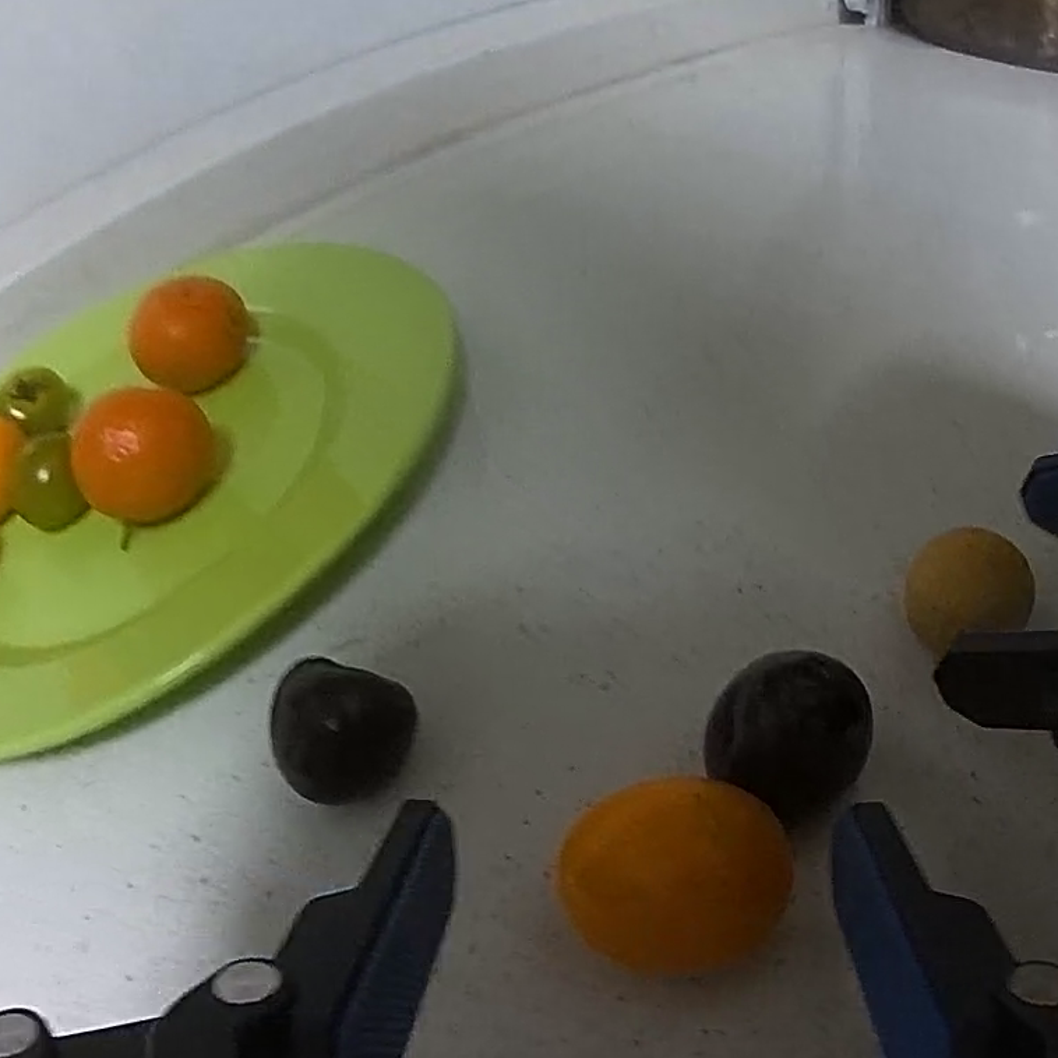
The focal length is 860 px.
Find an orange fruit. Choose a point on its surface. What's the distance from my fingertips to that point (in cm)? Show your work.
Where the fingertips would meet: pixel (640, 823), depth ≈ 13.1 cm
Orange fruit: pixel (670, 878), depth ≈ 11.6 cm
Forward = object depth - fingertip depth = 11.6 - 13.1 = -1.5 cm
Right of the fingertips ≈ 0.4 cm
Down from the fingertips ≈ 0.4 cm
Total distance = √(forward² + right² + down²) = √((-1.5)² + 0.4² + 0.4²) = 1.6 cm
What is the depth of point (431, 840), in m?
0.102
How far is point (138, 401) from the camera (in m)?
0.191
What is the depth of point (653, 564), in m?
0.189
